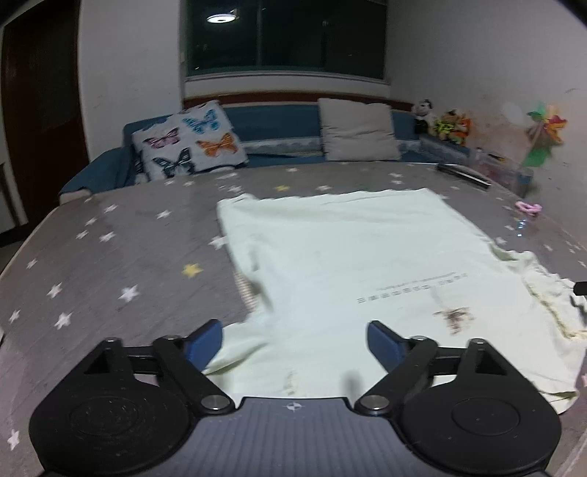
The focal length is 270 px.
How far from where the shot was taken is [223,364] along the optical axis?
187 millimetres

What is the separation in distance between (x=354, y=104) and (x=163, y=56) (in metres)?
1.42

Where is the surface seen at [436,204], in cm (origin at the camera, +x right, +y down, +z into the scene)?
(25.5, -9.6, 44.0)

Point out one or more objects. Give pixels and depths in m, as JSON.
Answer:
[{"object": "grey star-patterned bed", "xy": [128, 249], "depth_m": 0.319}, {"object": "beige pillow", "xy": [357, 128], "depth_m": 1.753}, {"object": "pale green long-sleeved shirt", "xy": [352, 257], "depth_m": 0.317}, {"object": "butterfly pillow", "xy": [188, 145], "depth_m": 1.385}]

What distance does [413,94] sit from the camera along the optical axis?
6.971 ft

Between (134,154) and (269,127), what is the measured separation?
3.038 feet

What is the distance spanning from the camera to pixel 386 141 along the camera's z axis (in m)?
1.82

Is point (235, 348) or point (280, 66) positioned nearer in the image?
point (235, 348)

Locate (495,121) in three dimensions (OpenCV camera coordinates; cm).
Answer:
(143.3, -97.5, 137.6)

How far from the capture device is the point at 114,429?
41 millimetres

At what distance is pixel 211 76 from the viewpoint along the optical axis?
194.9cm

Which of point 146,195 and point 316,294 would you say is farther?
point 146,195

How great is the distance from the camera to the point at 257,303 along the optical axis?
9.88 inches

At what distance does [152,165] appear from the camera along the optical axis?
1.30 m

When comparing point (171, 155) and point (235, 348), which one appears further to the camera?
point (171, 155)

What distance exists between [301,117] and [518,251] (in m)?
1.75

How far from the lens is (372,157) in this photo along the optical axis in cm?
179.9

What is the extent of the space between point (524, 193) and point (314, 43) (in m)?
2.33
